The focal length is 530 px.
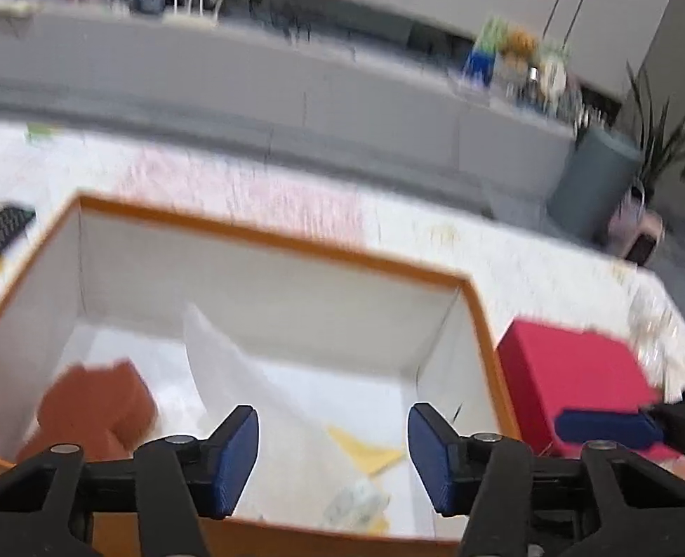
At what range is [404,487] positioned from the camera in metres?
0.343

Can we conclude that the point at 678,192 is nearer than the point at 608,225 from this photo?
No

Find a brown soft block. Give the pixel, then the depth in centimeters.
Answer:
(97, 406), 27.6 centimeters

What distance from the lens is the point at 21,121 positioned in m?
1.387

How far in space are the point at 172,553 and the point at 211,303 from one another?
1.085ft

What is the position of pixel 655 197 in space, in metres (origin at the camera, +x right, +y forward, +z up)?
(1.560, 2.254, 0.414)

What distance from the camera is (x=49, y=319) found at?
0.313m

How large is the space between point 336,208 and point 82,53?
4.808 feet

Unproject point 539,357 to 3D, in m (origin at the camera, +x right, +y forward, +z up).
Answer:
(0.126, 0.317, -0.050)

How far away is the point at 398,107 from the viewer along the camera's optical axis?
5.699ft

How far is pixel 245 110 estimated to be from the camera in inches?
68.01

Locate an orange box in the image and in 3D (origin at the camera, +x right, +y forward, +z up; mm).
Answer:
(265,237), at (-52, 353, 28)

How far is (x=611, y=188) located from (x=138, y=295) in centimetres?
175.4

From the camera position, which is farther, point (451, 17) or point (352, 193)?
point (451, 17)

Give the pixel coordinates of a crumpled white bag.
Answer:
(251,378)

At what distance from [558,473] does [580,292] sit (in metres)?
0.621

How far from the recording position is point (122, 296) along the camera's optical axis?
378 mm

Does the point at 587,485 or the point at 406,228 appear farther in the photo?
the point at 406,228

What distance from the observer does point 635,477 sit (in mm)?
81

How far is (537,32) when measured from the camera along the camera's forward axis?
1.785 m
